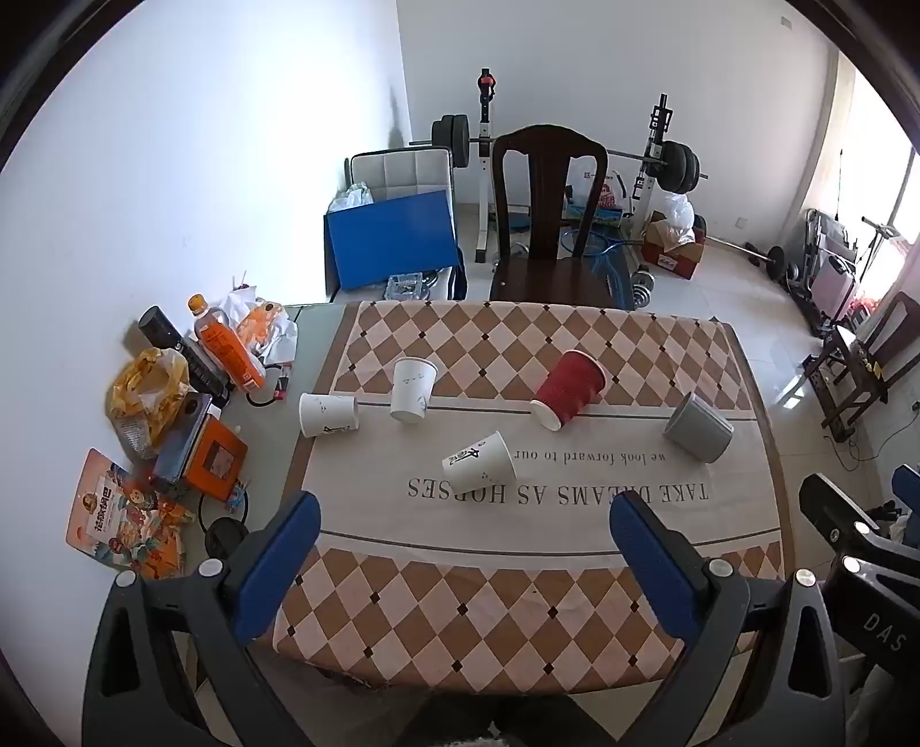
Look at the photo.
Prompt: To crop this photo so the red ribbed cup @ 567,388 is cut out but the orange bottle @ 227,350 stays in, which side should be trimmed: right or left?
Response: Right

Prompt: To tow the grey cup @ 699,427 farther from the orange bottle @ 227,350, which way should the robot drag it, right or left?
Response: Right

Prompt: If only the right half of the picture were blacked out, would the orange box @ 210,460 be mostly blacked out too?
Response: No

